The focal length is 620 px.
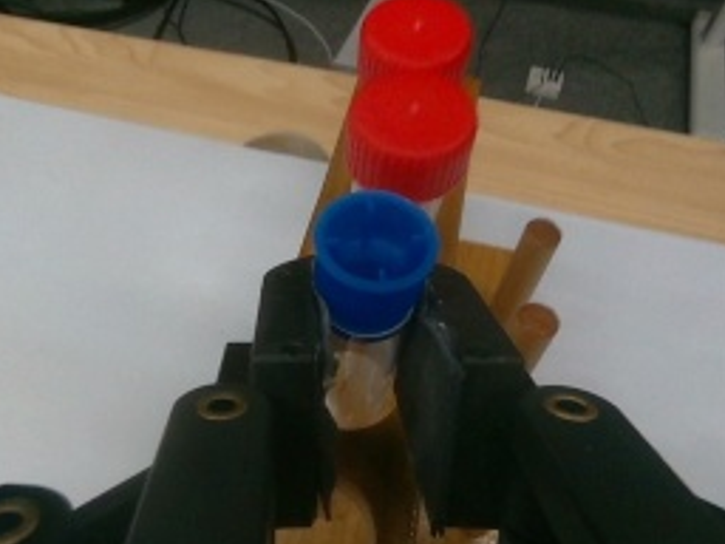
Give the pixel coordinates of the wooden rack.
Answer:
(366, 542)

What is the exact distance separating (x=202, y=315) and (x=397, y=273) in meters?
0.165

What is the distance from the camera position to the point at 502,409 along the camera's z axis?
0.075 m

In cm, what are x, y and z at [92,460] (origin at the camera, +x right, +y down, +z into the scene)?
(-8.8, 6.1, 19.0)

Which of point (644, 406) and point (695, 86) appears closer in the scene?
point (644, 406)

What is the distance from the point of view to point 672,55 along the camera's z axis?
151.1 centimetres

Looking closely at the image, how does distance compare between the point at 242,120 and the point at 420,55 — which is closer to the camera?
the point at 420,55

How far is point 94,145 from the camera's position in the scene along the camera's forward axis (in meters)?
0.281

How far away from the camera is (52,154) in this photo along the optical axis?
0.275m

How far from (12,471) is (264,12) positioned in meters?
1.548

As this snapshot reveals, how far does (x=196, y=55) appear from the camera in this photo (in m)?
0.365

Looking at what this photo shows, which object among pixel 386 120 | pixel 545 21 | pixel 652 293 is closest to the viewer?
pixel 386 120

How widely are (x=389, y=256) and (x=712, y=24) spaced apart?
1650mm

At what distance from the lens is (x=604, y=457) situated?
0.063 m

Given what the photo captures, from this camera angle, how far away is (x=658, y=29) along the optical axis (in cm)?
157.5

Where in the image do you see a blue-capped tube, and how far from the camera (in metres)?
(380, 259), 0.077 metres

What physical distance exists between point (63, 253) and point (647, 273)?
235mm

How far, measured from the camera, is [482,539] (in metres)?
0.171

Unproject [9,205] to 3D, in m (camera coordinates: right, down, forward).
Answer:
(-0.155, -0.029, 0.255)
